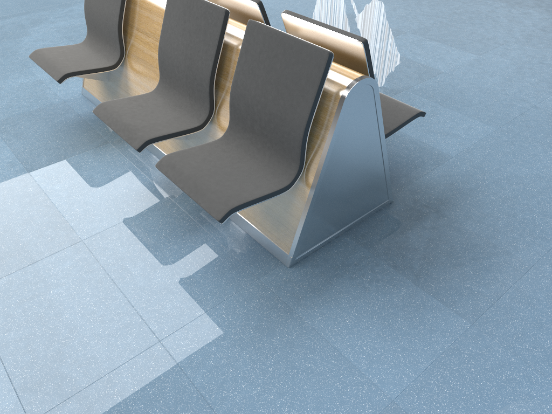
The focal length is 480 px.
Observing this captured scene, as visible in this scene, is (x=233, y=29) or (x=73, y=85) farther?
(x=73, y=85)

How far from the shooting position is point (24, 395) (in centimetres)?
167

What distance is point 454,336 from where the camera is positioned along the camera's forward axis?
6.09ft

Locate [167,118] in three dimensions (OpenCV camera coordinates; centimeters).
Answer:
(-55, -45, 240)

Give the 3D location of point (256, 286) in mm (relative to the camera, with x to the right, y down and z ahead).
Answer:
(-82, 342, 2056)

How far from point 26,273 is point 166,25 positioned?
4.57ft

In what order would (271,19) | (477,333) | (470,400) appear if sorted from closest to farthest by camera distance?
(470,400) → (477,333) → (271,19)

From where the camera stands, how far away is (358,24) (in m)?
3.22

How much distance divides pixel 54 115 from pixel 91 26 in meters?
0.64

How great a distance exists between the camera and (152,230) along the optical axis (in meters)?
2.33

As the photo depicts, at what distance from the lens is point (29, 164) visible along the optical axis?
2.78 metres

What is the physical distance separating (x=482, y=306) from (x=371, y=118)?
2.96 feet

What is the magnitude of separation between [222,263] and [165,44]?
3.94ft

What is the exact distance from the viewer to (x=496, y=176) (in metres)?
2.67

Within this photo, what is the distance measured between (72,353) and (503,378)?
5.22ft

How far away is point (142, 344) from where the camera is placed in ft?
6.02

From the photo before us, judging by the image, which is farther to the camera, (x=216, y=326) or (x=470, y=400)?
(x=216, y=326)

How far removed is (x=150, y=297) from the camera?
6.60ft

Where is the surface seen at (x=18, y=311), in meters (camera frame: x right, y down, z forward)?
(-1.05, 0.43, 1.96)

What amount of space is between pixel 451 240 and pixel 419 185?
0.44 meters

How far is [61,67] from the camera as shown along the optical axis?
2844 millimetres

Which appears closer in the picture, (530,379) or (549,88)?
(530,379)

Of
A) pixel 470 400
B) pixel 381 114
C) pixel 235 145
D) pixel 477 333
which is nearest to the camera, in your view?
pixel 470 400
